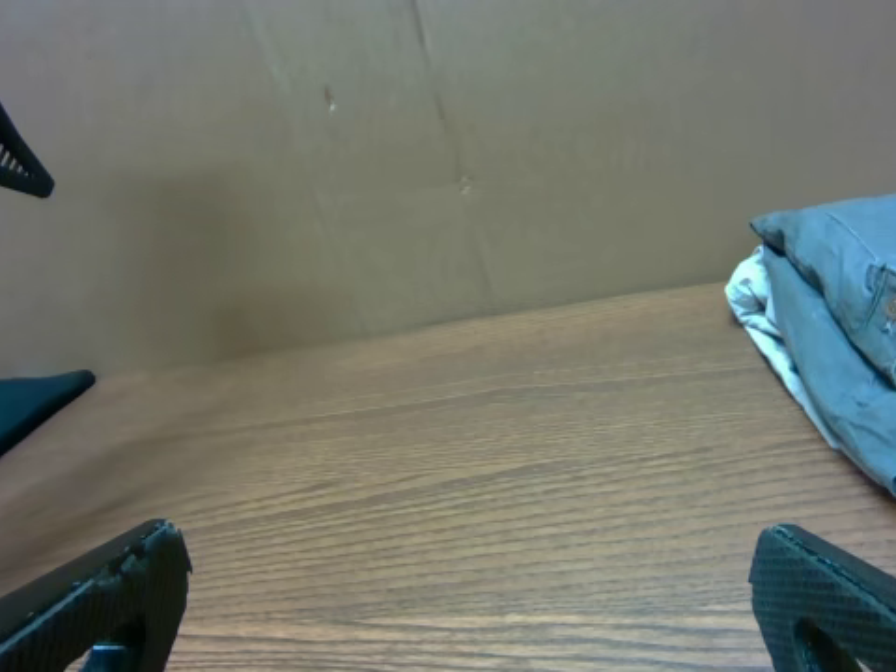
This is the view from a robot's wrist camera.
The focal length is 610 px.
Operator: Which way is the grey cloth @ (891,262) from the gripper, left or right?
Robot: right
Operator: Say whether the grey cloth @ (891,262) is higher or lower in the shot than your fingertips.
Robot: higher
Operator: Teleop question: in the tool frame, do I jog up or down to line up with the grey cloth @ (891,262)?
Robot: down
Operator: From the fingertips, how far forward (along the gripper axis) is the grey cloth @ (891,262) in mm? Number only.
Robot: 263
